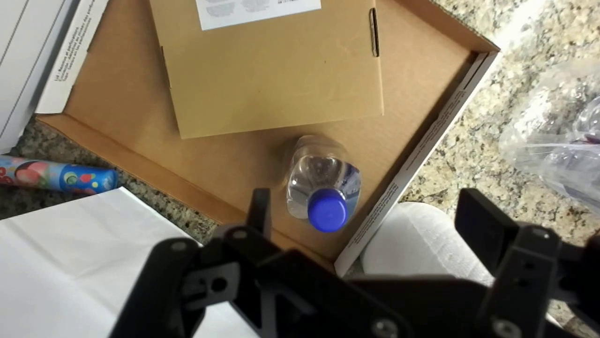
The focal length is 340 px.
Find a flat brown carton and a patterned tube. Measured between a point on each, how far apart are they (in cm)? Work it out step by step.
Flat brown carton: at (276, 80), depth: about 36.0 cm
Patterned tube: at (70, 177), depth: about 40.3 cm
Gap in the image plane: about 26.6 cm
Depth gap = 40.3 - 36.0 = 4.3 cm
Straight-line distance = sqrt(gap in the image plane^2 + depth gap^2) = sqrt(26.6^2 + 4.3^2) = 26.9 cm
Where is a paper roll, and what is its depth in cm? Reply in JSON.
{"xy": [417, 239], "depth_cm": 34.5}
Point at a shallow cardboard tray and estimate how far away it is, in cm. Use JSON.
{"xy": [225, 169], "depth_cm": 43.0}
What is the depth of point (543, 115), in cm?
41.7
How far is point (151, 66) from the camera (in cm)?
40.1
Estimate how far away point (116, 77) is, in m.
0.404
